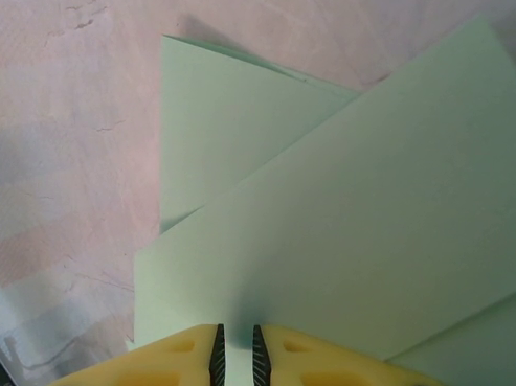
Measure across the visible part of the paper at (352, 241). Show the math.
Physical size ≈ 3.8 cm
Edge pixels: (289, 148), (420, 341)
Size in pixels = √((420 − 289)² + (341 − 148)²) = 233 px
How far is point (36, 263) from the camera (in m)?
0.211
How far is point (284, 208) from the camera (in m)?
0.076
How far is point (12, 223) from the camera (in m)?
0.219
